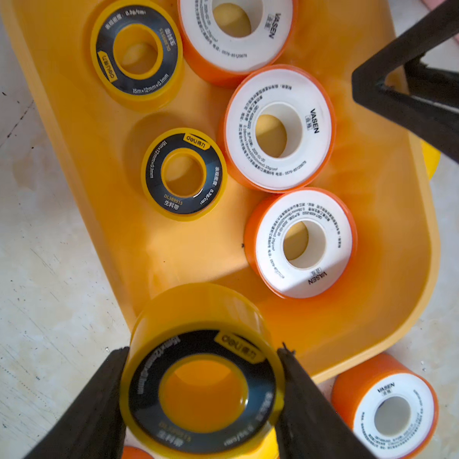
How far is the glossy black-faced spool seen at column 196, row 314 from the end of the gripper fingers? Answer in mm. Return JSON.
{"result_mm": 34}
